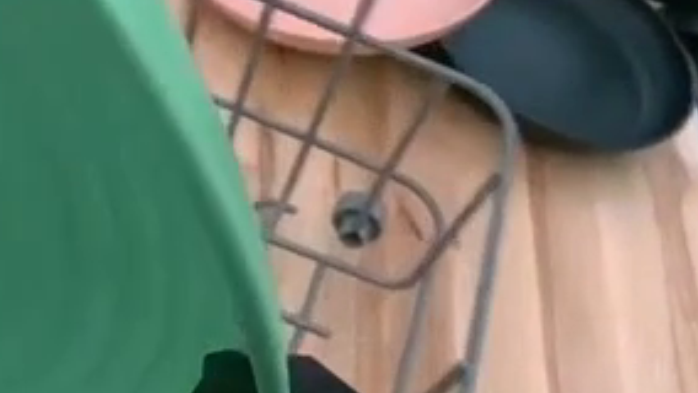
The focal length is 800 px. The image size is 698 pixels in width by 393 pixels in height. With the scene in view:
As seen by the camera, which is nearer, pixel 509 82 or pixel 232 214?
pixel 232 214

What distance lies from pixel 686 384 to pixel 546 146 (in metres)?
0.17

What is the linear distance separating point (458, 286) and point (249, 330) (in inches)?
14.06

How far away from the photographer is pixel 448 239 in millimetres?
417

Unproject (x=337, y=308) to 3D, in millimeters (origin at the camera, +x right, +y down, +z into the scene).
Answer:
(-7, 55, 394)

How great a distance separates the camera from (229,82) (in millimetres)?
463

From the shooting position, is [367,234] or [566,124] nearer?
[367,234]

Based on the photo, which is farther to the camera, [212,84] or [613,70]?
[613,70]

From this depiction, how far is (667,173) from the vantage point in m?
0.56

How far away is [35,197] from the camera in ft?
0.35

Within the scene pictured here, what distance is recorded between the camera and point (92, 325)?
11.5 centimetres

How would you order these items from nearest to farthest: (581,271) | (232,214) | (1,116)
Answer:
(232,214) < (1,116) < (581,271)

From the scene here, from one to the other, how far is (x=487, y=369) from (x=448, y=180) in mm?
121

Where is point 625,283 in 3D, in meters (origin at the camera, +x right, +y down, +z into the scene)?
(0.153, 0.051, 0.482)

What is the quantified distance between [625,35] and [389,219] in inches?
10.72

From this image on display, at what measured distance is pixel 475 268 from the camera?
44.5cm

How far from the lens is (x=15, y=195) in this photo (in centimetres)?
10.7

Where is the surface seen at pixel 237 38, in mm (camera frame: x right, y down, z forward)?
(-70, -96, 490)

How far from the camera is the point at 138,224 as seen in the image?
102 mm

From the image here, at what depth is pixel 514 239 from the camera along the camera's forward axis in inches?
18.50

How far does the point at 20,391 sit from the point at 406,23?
409 millimetres

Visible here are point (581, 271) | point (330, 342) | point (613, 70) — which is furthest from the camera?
point (613, 70)
